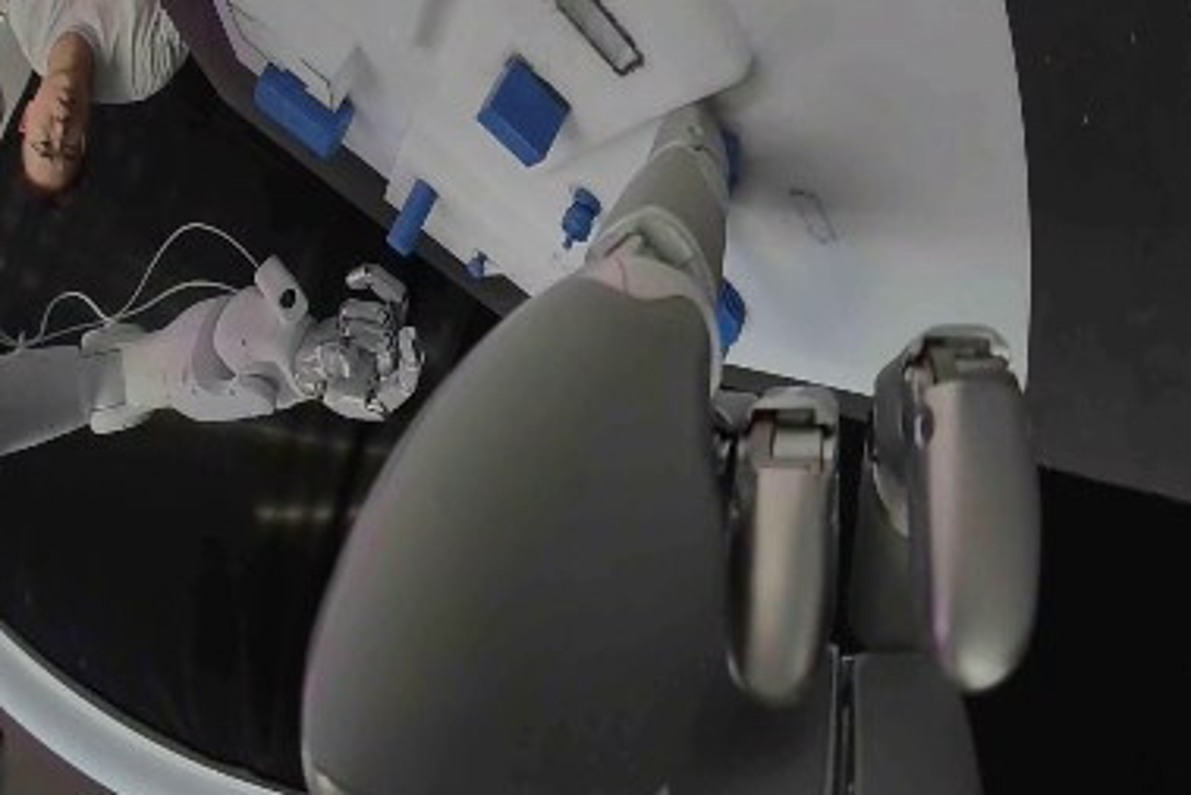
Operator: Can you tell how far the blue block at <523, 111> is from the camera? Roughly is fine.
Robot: It's 12 centimeters away.
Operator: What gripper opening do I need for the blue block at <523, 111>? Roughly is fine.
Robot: 2 centimeters, roughly.
